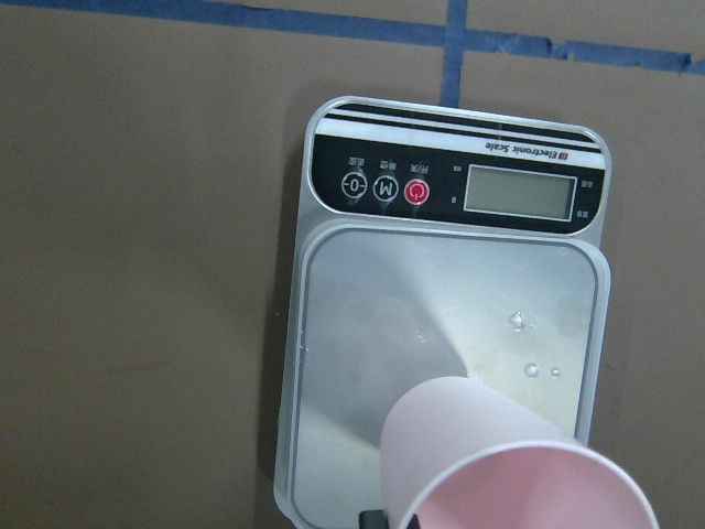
The distance from the camera to pixel <41, 381> is 24.7 cm.
Looking through the camera, pixel <141, 246> is about 24.5 cm away.
Pixel <205, 103> appears at a camera distance of 23.9 cm.
The scene depth at pixel <240, 503> is 26.8 cm.
